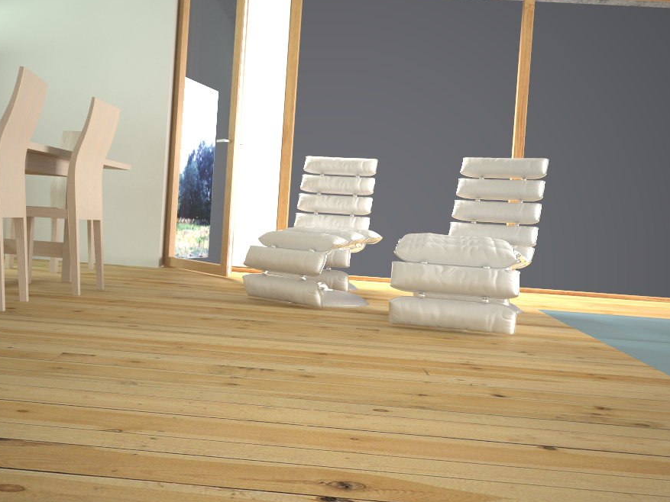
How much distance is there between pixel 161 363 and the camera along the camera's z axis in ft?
6.69

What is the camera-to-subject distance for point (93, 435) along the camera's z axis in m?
1.36

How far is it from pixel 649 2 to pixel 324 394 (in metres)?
4.99

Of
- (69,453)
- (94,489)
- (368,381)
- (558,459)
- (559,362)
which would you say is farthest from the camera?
(559,362)

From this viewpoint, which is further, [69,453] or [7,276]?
[7,276]

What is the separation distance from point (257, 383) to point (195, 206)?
3.62 metres

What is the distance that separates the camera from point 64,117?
5.51 meters

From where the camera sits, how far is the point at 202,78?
5282 mm

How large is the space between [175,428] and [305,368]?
71 centimetres

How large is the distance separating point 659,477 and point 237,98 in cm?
411

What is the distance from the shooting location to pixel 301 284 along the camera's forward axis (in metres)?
3.57

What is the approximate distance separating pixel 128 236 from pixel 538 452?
15.2 ft

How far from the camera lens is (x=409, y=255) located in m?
3.16

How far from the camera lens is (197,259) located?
527 centimetres

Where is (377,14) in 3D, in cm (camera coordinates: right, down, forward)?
(35, -194, 550)

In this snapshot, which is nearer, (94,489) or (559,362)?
(94,489)

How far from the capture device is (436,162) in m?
5.52

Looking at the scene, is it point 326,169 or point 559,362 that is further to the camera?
point 326,169

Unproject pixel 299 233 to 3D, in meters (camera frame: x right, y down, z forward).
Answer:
(-0.20, -0.10, 3.77)

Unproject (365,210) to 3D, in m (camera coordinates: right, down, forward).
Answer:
(0.23, -0.30, 5.01)

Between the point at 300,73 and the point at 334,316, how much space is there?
2.86m

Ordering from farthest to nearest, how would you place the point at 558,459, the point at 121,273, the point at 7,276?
1. the point at 121,273
2. the point at 7,276
3. the point at 558,459

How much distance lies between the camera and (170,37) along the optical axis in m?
5.44
